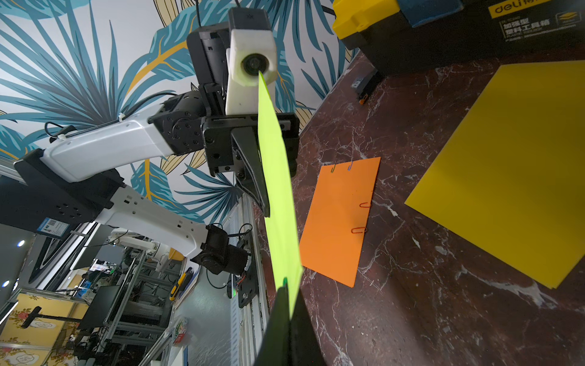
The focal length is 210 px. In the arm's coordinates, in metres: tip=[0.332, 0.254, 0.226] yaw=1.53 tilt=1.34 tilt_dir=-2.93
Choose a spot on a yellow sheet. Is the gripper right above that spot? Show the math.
Yellow sheet: at (500, 187)
Where the gripper would land: (447, 350)
Error right in the picture ~ 0.115 m
Error up in the picture ~ 0.123 m
Picture right, in the arm's axes = (cos(yaw), sin(yaw)) = (cos(1.53), sin(1.53)) = (0.041, 0.999)
Picture up, in the arm's axes = (-sin(yaw), cos(yaw)) = (-0.999, 0.041)
Move = error right * picture right + error up * picture up = 0.115 * (0.041, 0.999) + 0.123 * (-0.999, 0.041) = (-0.118, 0.120) m
Goal = tip + move = (0.332, 0.254) + (-0.118, 0.120) = (0.214, 0.374) m
Length of the move = sqrt((-0.118)**2 + 0.120**2) = 0.168 m
Lined up (within 0.02 m)? 0.168 >= 0.02, so no
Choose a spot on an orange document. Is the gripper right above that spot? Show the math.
Orange document: at (332, 240)
Where the gripper would land: (447, 350)
Error right in the picture ~ -0.116 m
Error up in the picture ~ 0.157 m
Picture right, in the arm's axes = (cos(yaw), sin(yaw)) = (cos(1.53), sin(1.53)) = (0.041, 0.999)
Picture up, in the arm's axes = (-sin(yaw), cos(yaw)) = (-0.999, 0.041)
Move = error right * picture right + error up * picture up = -0.116 * (0.041, 0.999) + 0.157 * (-0.999, 0.041) = (-0.162, -0.109) m
Goal = tip + move = (0.332, 0.254) + (-0.162, -0.109) = (0.170, 0.145) m
Length of the move = sqrt((-0.162)**2 + (-0.109)**2) = 0.195 m
Lined up (within 0.02 m)? 0.195 >= 0.02, so no
